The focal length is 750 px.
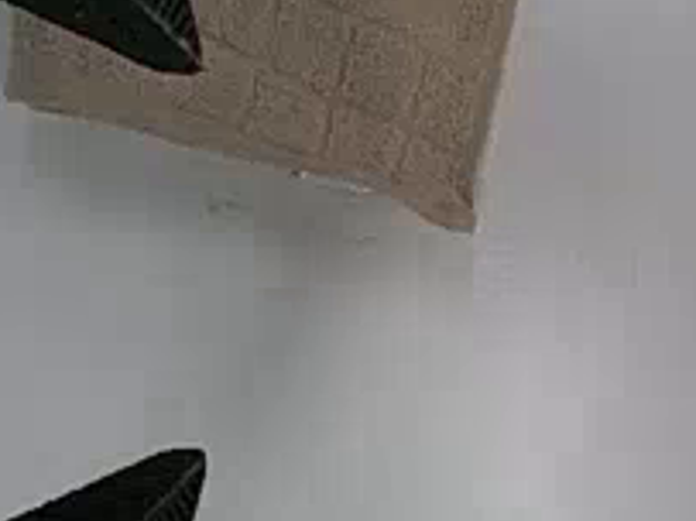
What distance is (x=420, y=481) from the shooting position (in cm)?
29.7

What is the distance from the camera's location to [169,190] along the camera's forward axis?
0.27 m

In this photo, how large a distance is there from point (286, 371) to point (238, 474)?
1.55 inches

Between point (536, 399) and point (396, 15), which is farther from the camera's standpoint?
point (536, 399)

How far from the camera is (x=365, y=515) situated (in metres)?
0.29

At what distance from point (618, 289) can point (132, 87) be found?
0.697 feet

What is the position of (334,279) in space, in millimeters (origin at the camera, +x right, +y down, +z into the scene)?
(-4, 7, 284)

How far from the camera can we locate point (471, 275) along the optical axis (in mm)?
300

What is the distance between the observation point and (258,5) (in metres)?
0.26

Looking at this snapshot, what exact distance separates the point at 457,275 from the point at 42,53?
16.1 centimetres

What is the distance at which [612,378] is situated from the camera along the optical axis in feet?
1.06

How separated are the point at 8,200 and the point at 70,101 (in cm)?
3.6

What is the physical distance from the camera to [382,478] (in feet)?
0.96

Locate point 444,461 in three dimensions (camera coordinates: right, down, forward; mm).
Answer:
(39, 81, 300)

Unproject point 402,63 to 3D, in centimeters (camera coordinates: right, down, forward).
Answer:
(2.1, -7.4, 27.9)

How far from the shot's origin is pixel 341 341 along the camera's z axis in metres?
0.28

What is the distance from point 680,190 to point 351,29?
0.17 metres

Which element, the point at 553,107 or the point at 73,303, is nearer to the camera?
the point at 73,303

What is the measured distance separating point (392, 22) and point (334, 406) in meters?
0.14

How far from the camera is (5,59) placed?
251 mm
